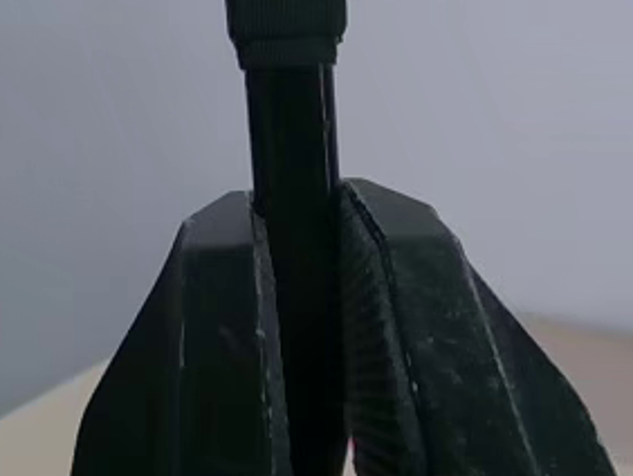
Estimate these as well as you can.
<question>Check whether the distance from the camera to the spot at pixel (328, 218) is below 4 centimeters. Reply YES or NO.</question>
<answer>NO</answer>
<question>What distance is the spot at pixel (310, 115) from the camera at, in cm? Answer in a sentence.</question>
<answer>The distance from the camera to the spot at pixel (310, 115) is 9.3 centimeters.</answer>
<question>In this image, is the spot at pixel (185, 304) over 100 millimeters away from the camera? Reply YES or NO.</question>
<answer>NO</answer>
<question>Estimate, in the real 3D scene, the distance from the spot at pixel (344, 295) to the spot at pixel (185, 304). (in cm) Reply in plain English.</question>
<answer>Straight-line distance, the spot at pixel (344, 295) to the spot at pixel (185, 304): 2.5 centimeters.</answer>
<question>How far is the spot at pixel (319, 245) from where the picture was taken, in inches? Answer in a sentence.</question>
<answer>From where the picture was taken, the spot at pixel (319, 245) is about 3.7 inches away.</answer>
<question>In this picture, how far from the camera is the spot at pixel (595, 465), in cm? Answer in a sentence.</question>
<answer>Seen from the camera, the spot at pixel (595, 465) lies at a depth of 6.5 centimeters.</answer>
